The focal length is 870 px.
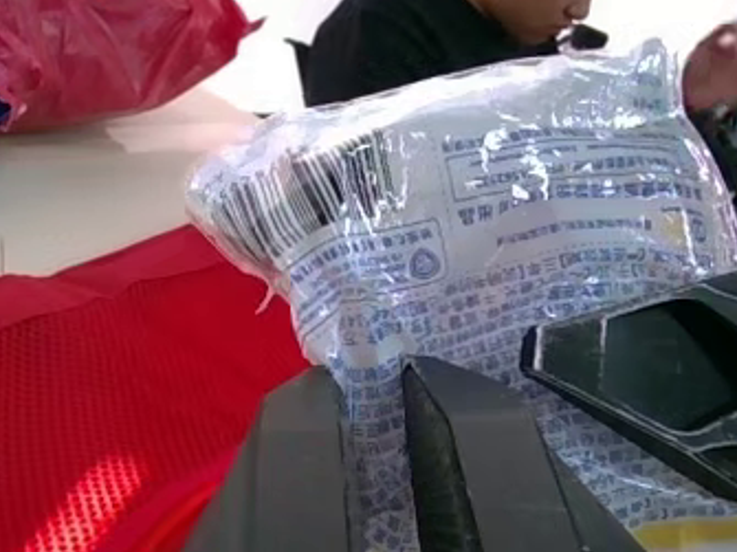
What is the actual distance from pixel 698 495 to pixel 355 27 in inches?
35.78

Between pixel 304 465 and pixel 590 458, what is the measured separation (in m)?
0.05

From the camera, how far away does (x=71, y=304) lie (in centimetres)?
33.4

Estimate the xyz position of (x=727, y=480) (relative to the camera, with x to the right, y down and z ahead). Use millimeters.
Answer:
(39, 23, 97)

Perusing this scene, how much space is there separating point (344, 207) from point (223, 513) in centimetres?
5.2

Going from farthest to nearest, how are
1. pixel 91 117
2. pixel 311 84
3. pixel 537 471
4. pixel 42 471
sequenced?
1. pixel 311 84
2. pixel 91 117
3. pixel 42 471
4. pixel 537 471

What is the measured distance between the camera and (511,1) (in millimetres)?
983

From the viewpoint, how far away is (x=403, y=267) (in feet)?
0.36

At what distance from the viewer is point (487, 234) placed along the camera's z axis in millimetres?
113

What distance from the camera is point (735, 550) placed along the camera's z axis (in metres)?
0.10

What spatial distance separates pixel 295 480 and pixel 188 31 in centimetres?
52.7

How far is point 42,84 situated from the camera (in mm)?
464

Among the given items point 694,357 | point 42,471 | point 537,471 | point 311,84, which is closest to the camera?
point 537,471

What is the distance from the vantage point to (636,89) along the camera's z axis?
12.9 cm

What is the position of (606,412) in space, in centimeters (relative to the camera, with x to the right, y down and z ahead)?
(2.7, 1.6, 10.1)

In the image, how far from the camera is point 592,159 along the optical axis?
0.12m

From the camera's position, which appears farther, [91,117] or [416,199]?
[91,117]

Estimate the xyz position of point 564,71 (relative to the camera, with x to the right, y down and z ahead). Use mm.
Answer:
(27, -28, 122)

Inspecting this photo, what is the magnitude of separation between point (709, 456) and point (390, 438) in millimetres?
36

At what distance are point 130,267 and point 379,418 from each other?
30.6 centimetres

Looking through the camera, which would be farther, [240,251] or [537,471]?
[240,251]

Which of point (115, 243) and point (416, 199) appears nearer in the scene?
point (416, 199)

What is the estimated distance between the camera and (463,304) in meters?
0.11
